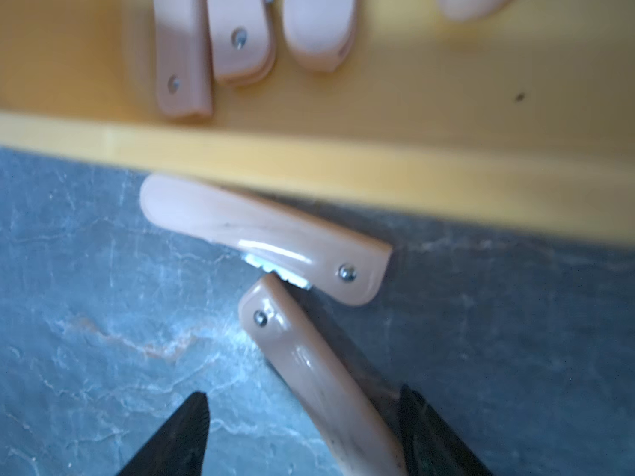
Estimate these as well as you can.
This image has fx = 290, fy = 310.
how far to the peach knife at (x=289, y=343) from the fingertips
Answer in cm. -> 2.1 centimetres
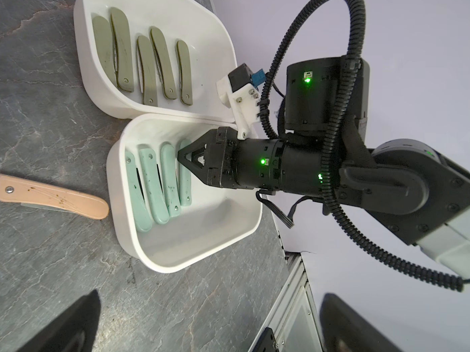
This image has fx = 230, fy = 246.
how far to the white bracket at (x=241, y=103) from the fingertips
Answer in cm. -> 19.9 centimetres
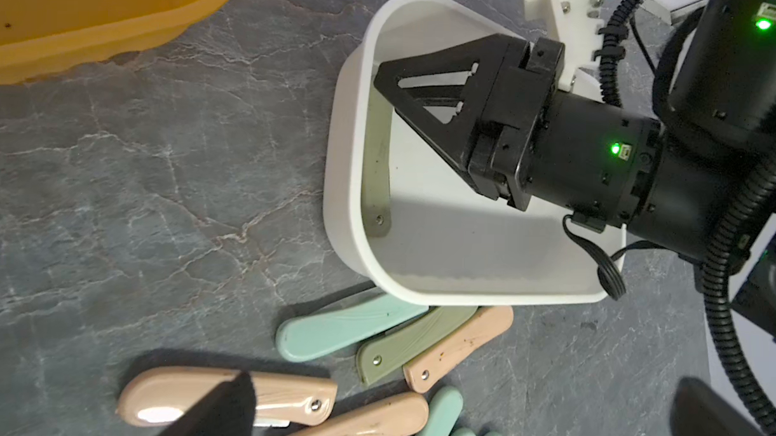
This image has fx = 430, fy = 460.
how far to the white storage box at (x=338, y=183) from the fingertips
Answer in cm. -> 14.6 centimetres
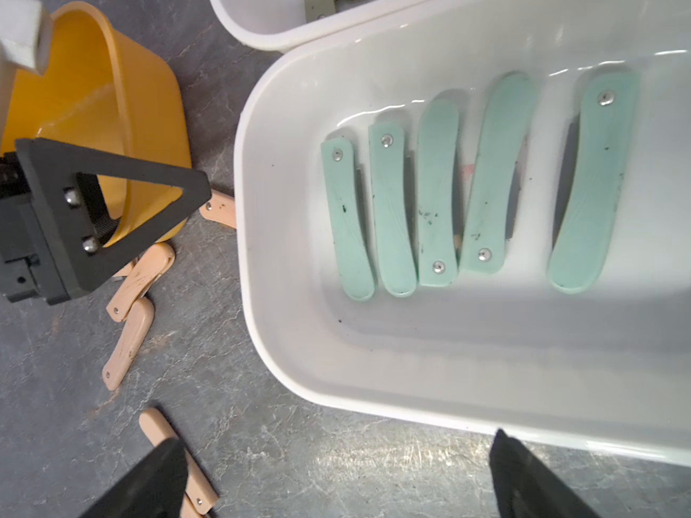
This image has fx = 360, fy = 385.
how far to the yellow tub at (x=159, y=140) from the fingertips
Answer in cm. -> 23.5 centimetres
